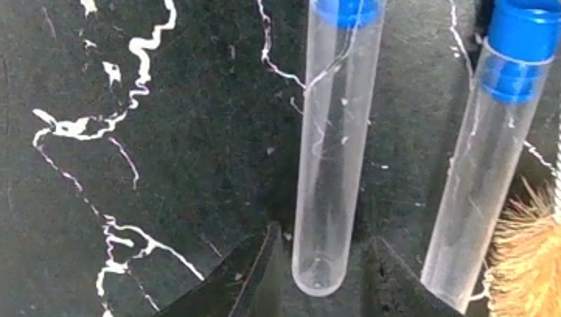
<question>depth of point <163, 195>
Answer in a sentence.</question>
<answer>Point <163, 195> is at a depth of 15 cm.</answer>
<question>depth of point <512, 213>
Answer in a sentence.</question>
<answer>Point <512, 213> is at a depth of 14 cm.</answer>
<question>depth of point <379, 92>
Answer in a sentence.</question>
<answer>Point <379, 92> is at a depth of 13 cm.</answer>
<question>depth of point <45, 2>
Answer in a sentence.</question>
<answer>Point <45, 2> is at a depth of 12 cm.</answer>
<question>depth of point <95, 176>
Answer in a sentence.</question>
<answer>Point <95, 176> is at a depth of 15 cm.</answer>
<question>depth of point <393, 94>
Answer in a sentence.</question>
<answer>Point <393, 94> is at a depth of 13 cm.</answer>
